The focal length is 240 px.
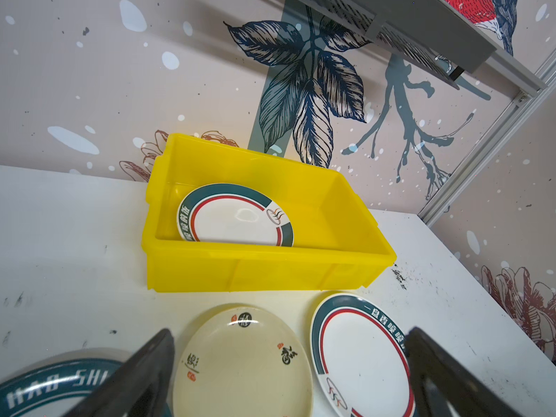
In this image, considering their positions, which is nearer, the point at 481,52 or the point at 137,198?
the point at 481,52

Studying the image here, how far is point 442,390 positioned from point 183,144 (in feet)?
1.450

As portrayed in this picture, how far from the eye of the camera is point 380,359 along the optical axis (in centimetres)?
34.6

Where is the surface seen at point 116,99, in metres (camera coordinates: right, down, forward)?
(-0.251, -0.159, 0.380)

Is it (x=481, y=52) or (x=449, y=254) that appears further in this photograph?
(x=449, y=254)

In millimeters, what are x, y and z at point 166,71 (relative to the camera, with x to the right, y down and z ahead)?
(-173, -200, 375)

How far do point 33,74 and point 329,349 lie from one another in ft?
1.758

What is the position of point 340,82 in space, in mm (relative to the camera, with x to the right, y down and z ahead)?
(124, -234, 460)

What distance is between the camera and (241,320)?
0.314 meters

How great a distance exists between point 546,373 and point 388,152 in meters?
0.521

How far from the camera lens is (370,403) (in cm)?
29.7

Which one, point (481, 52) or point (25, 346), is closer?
point (25, 346)

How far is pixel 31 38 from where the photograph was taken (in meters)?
0.315

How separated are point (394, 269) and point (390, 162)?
0.270 meters

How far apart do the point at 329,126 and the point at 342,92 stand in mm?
68

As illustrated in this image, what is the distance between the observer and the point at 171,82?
386mm

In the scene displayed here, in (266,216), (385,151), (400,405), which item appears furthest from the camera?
(385,151)

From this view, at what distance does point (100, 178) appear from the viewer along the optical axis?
1.380ft

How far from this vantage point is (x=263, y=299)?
0.358 metres

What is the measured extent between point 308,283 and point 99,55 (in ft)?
1.421

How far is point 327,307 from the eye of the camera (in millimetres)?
369

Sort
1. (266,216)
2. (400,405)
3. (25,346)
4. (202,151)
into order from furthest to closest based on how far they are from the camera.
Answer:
(266,216) → (202,151) → (400,405) → (25,346)

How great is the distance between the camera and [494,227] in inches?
24.71
